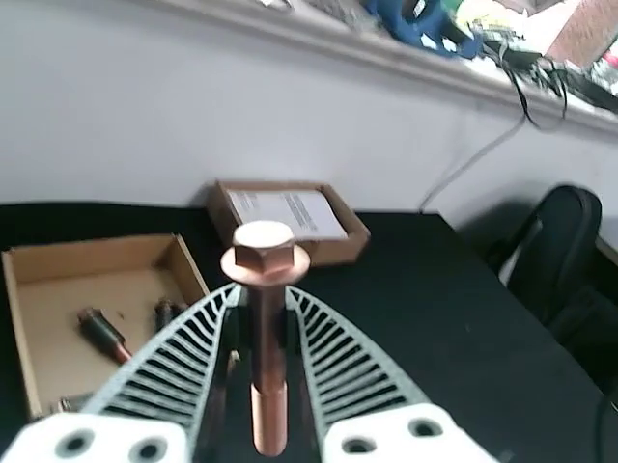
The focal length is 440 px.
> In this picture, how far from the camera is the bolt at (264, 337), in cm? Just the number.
11.8
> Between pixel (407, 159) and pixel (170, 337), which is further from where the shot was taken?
pixel (407, 159)
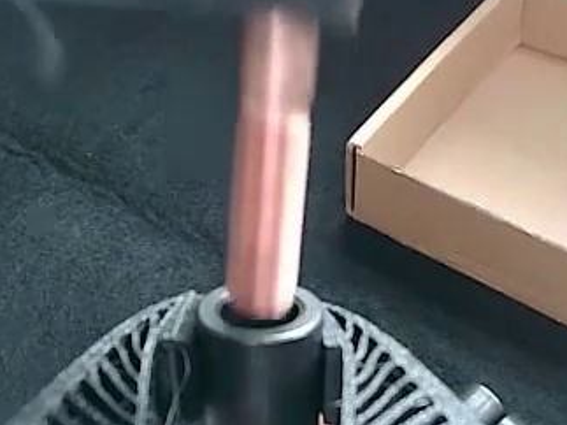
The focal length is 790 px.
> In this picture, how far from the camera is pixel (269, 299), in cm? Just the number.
11.7
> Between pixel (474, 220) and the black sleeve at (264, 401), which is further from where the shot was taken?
pixel (474, 220)
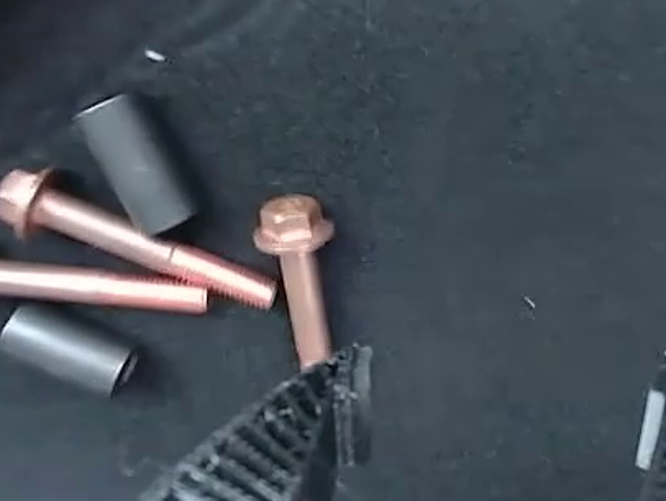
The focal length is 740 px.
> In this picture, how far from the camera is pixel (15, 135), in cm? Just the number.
21.9
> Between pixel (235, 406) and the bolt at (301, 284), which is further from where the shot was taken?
pixel (235, 406)
